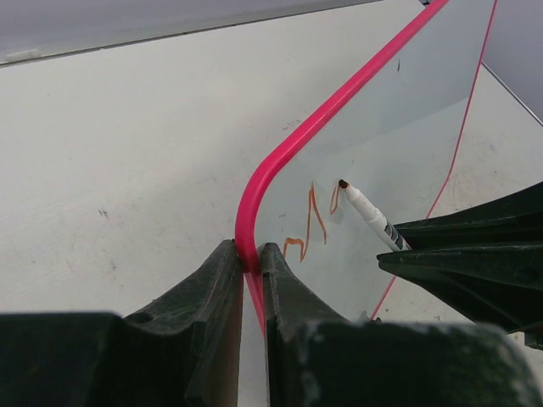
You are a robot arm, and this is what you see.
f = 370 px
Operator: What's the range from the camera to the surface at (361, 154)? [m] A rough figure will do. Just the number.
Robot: 0.20
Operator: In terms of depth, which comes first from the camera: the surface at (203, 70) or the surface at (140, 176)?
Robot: surface at (140, 176)
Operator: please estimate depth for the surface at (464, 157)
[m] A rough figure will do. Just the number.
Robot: 0.61
